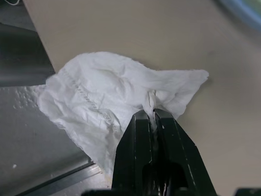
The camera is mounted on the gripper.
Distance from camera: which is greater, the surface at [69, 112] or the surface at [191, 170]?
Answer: The surface at [69, 112] is the farther one.
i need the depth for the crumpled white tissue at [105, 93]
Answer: Looks like 105 mm.
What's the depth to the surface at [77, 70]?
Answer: About 104 mm.
